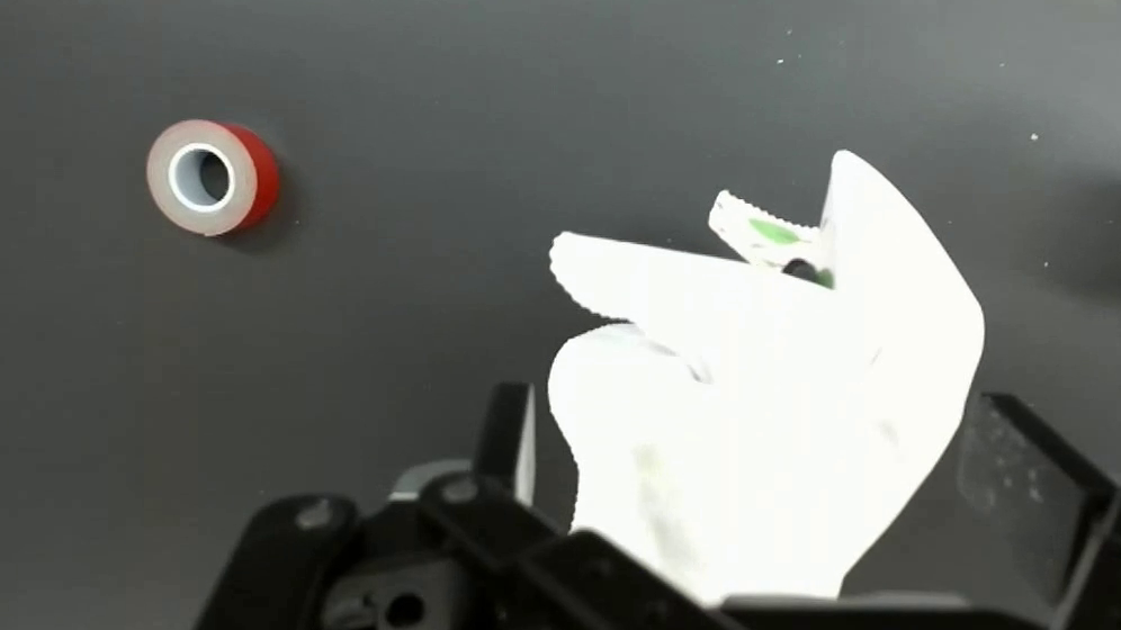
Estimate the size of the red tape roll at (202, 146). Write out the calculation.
Real size ≈ 5.2 cm
Edge pixels: (212, 122), (212, 235)
Apparent size = 235 − 122 = 113 px
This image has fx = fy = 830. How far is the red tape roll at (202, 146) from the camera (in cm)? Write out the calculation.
Distance from the camera = focal length × real size ÷ apparent size = 830 × 5.2 ÷ 113 = 38.2 cm
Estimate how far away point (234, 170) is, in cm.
38.0
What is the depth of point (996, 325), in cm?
39.9
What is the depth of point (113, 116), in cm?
40.3
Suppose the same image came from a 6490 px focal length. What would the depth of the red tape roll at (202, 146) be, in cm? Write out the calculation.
Distance from the camera = focal length × real size ÷ apparent size = 6490 × 5.2 ÷ 113 = 298.7 cm
